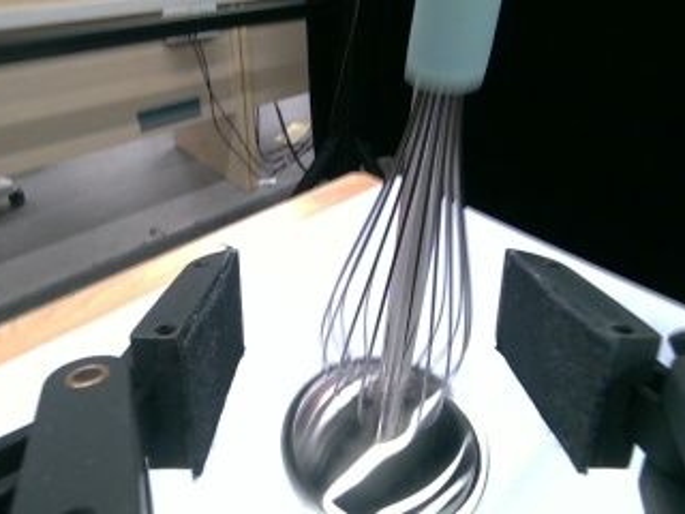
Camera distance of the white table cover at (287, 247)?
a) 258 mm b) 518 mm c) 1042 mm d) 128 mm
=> b
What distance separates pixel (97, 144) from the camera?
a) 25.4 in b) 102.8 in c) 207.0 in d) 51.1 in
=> d
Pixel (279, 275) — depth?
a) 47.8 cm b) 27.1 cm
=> a
